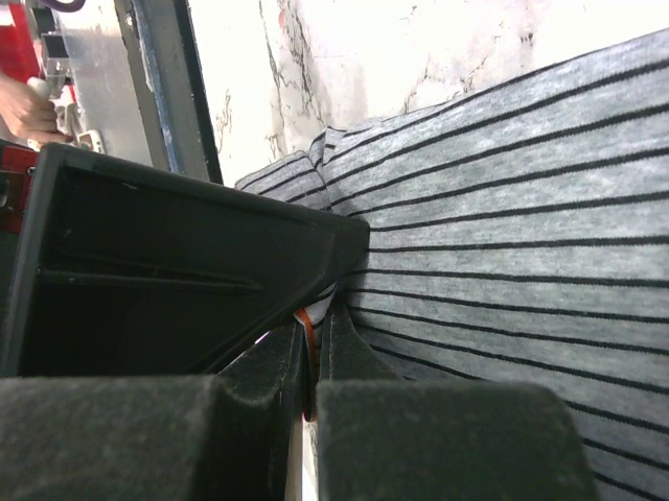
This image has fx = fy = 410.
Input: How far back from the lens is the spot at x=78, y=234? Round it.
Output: Seen from the camera, the spot at x=78, y=234 lies at a depth of 9 centimeters.
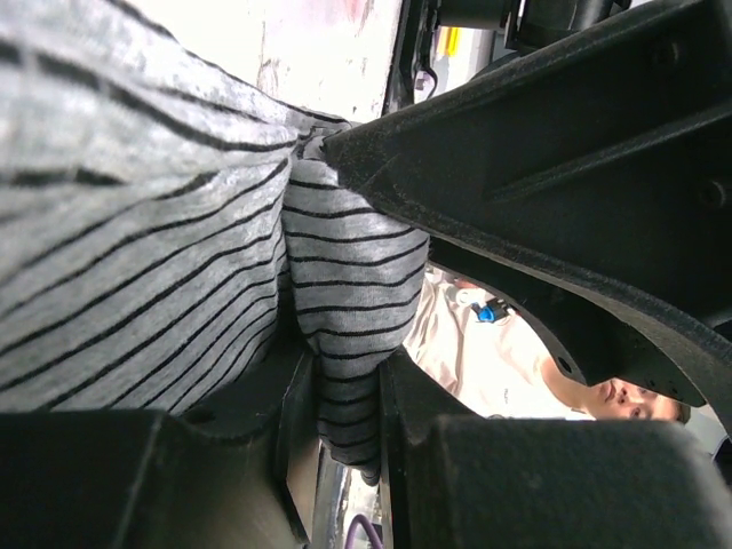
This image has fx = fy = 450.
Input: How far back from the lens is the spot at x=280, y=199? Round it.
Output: Seen from the camera, the spot at x=280, y=199 lies at a depth of 10 centimeters.
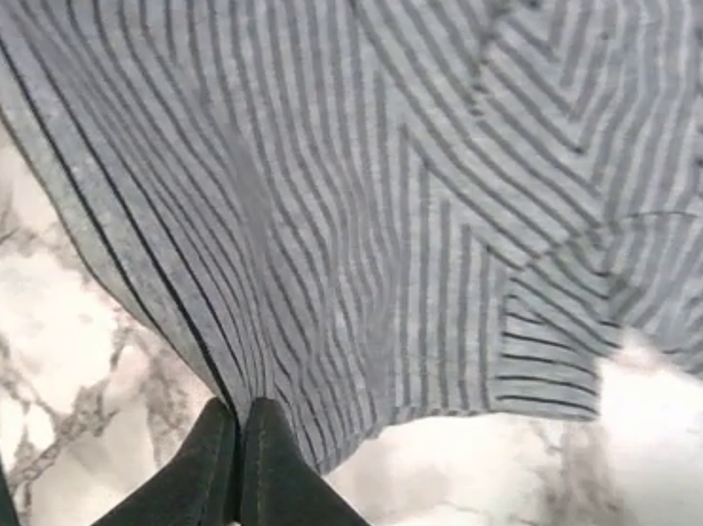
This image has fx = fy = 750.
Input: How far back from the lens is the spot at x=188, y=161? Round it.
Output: Seen from the camera, the spot at x=188, y=161 lies at a depth of 21 centimeters.
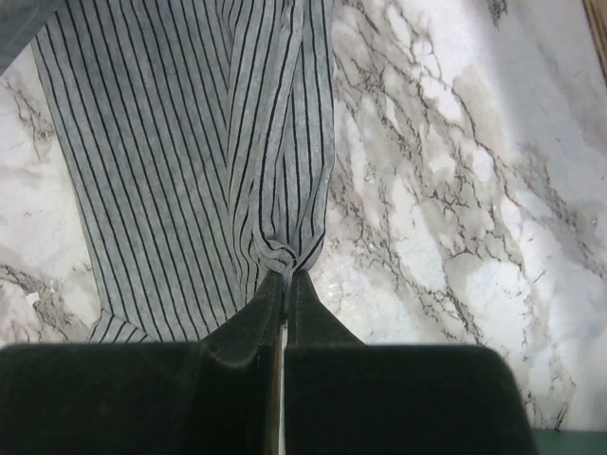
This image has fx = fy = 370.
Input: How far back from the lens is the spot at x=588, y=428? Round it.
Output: Seen from the camera, the spot at x=588, y=428 lies at a depth of 26 centimeters.
